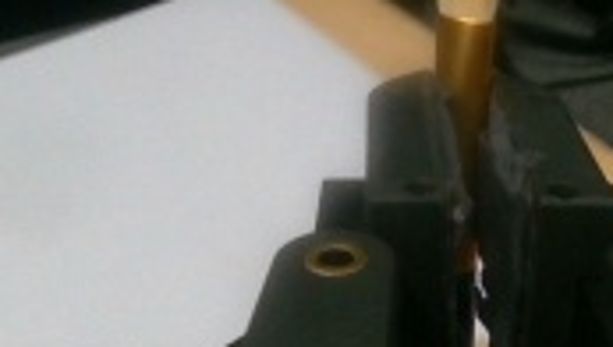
1. Please compare the point at (611, 30) and the brush at pixel (469, 15) and say which is nearer to the camera. Reply in plain English.
The closer one is the brush at pixel (469, 15).
2. Give the depth of the point at (267, 47) relative to the camera. Reply in plain English.
It's 613 mm away.
3. distance from camera to the point at (437, 288)? Reply in plain English.
Looks like 79 mm.
4. What's nearer the camera in this picture, the point at (568, 182) or the point at (79, 1)? Reply in plain English.
The point at (568, 182).
5. what depth is the point at (579, 164) at
Reply in plain English.
It's roughly 80 mm from the lens.
